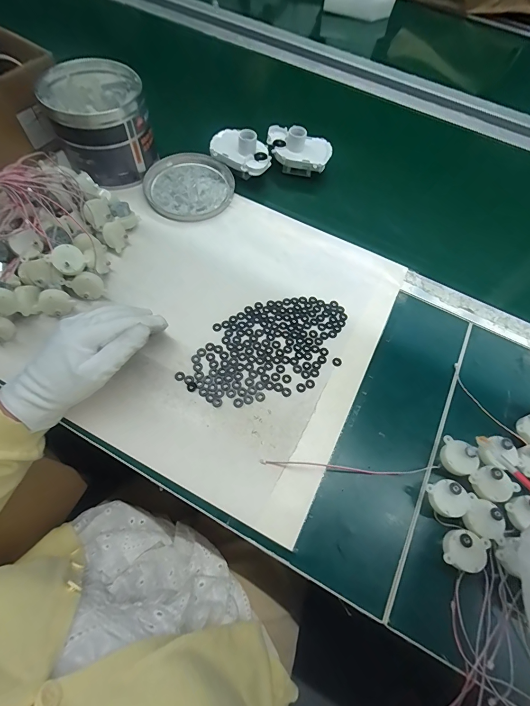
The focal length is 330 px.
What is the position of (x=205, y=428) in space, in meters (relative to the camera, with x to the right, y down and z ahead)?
(-0.062, 0.078, 0.339)

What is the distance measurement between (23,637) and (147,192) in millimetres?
494

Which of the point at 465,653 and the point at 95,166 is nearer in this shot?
the point at 465,653

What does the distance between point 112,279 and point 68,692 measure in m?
0.373

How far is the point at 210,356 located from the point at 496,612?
356 millimetres

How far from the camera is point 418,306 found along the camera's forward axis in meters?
0.429

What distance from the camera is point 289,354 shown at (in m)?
0.385

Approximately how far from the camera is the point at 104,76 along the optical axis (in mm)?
459

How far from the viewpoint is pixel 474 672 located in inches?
10.45

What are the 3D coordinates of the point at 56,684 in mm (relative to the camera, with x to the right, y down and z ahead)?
(-116, 185, 182)

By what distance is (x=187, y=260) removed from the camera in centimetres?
43.2

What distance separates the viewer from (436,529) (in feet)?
1.037

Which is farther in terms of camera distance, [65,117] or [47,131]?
[47,131]

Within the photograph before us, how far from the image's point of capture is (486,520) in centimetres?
29.6

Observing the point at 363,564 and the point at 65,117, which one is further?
the point at 65,117

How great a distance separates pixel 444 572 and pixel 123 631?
0.274 m

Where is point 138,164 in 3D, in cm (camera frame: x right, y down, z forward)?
(-18.2, -27.1, 47.1)

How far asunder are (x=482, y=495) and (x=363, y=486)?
4.28 inches

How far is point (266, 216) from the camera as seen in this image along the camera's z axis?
47.9cm

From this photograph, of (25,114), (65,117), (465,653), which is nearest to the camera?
(465,653)

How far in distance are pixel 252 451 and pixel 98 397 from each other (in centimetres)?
17.4

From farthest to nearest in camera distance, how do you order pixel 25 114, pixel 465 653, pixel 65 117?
pixel 25 114 > pixel 65 117 > pixel 465 653

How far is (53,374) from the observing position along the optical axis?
0.976 feet
